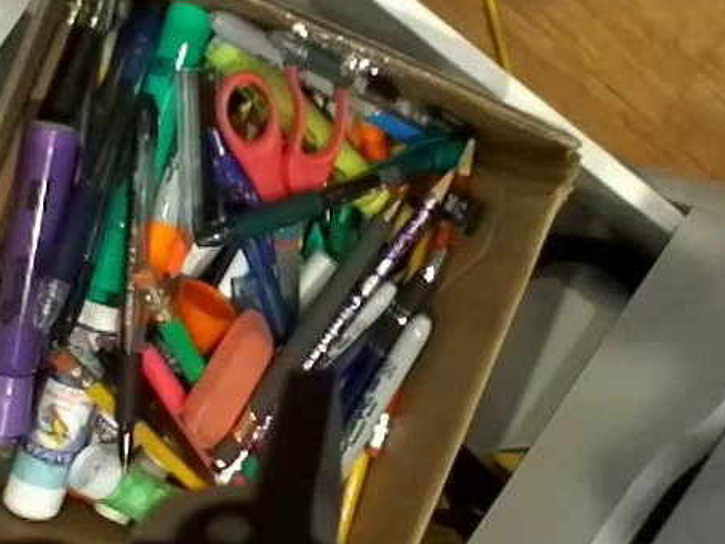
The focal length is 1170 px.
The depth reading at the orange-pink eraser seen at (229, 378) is 46.6 cm.
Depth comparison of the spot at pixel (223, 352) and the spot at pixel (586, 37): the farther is the spot at pixel (586, 37).
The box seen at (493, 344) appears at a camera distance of 45.5 cm.
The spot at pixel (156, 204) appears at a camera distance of 46.1 cm.
